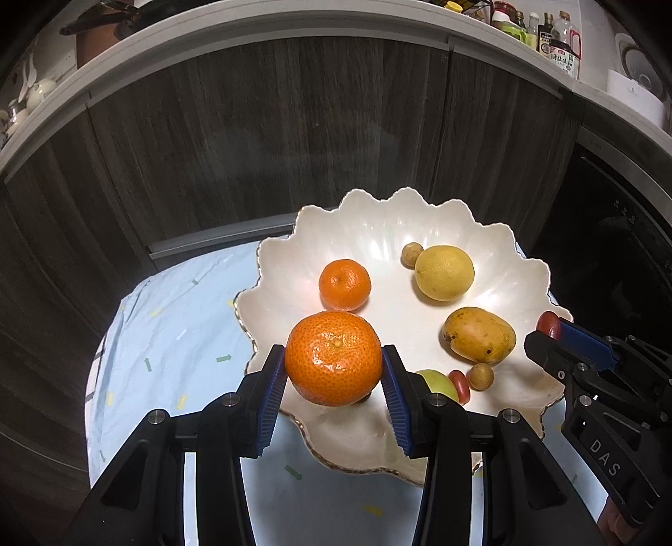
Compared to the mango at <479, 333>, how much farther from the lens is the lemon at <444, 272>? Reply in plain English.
The distance from the camera to the lemon at <444, 272> minus the distance to the mango at <479, 333> comes out to 3.1 cm.
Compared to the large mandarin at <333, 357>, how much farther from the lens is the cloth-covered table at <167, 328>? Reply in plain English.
The distance from the camera to the cloth-covered table at <167, 328> minus the distance to the large mandarin at <333, 357> comes out to 13.8 cm.
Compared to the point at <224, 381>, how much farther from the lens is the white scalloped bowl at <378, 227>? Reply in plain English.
The distance from the camera to the white scalloped bowl at <378, 227> minus the distance to the point at <224, 381> comes out to 7.6 cm.
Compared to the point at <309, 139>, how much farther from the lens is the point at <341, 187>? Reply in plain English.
The distance from the camera to the point at <341, 187> minus the distance to the point at <309, 139> comes out to 7.8 cm.
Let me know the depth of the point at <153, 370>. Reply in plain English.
Relative to the camera, the point at <153, 370> sits at a depth of 20.2 cm.
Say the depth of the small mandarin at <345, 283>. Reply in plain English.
The z-distance from the camera to the small mandarin at <345, 283> is 22.1 cm.
